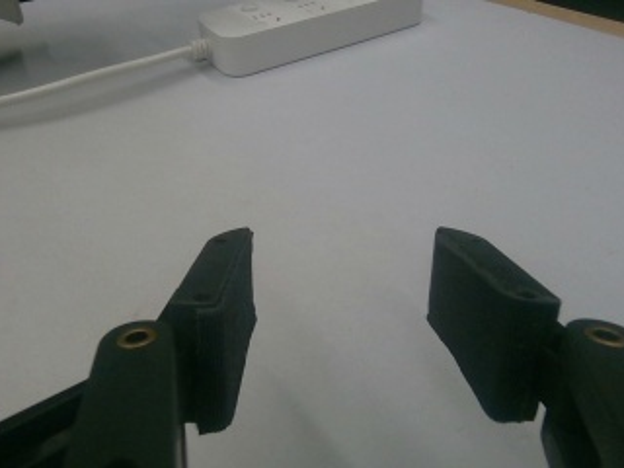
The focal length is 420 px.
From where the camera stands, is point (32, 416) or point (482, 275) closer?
point (32, 416)

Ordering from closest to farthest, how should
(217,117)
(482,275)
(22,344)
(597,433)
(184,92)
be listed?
(597,433) < (482,275) < (22,344) < (217,117) < (184,92)

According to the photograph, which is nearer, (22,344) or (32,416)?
(32,416)

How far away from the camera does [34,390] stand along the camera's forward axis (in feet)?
0.489

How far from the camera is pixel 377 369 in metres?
0.156

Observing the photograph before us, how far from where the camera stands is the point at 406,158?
24.7 cm

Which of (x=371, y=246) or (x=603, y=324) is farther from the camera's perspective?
(x=371, y=246)

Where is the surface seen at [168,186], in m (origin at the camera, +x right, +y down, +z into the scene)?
(-0.080, -0.027, 0.232)

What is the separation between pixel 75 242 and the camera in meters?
0.201

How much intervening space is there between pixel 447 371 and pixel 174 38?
0.373 m

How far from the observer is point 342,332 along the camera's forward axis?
0.167 metres

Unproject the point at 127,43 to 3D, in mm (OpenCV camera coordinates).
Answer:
(-169, -174, 378)

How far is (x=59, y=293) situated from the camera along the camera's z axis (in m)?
0.180

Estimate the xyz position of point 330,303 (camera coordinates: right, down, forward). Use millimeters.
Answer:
(7, 29, 177)

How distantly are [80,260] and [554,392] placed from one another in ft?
0.635

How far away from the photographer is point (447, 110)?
0.936 feet

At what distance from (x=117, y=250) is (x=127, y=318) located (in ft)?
0.136

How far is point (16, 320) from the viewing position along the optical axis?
17.0 cm

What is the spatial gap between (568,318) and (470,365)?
0.352ft

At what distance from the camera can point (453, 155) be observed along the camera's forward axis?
25.0 cm

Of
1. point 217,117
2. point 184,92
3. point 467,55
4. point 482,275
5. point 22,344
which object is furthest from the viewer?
point 467,55

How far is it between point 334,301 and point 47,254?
0.138 m
